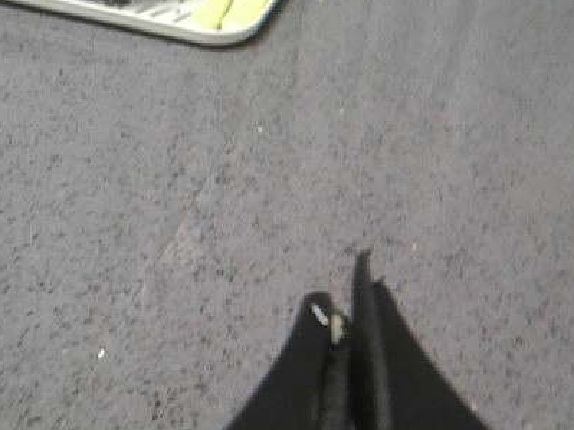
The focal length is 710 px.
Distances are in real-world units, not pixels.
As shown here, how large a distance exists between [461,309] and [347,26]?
11.19 inches

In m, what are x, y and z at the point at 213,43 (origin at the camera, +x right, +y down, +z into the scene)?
(-0.051, -0.118, 0.483)

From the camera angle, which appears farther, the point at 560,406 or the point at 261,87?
the point at 261,87

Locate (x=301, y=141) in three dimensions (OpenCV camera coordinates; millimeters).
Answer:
(8, -43, 409)

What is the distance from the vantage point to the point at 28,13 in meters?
0.498

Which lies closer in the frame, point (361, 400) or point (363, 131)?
point (361, 400)

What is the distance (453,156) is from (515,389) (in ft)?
0.527

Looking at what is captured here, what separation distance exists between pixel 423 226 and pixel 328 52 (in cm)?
18.6

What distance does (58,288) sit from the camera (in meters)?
0.313

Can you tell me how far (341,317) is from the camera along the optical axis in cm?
10.5

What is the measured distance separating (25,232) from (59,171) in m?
0.044

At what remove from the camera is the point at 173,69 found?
1.495 ft

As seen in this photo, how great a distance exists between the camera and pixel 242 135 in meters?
0.407

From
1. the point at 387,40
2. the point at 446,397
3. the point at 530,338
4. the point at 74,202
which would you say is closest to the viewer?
the point at 446,397

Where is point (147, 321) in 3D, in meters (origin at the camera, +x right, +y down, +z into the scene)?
(-0.057, 0.043, 0.303)

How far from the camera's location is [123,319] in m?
0.303

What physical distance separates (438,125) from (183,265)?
19.3 centimetres

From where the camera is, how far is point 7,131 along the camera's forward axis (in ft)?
1.283

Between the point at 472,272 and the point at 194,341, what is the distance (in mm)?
135

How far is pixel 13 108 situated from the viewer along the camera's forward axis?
16.04 inches

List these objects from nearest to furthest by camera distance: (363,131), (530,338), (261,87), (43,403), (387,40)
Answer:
(43,403)
(530,338)
(363,131)
(261,87)
(387,40)

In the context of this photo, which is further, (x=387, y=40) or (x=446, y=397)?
(x=387, y=40)

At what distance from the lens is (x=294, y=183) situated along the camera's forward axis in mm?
379
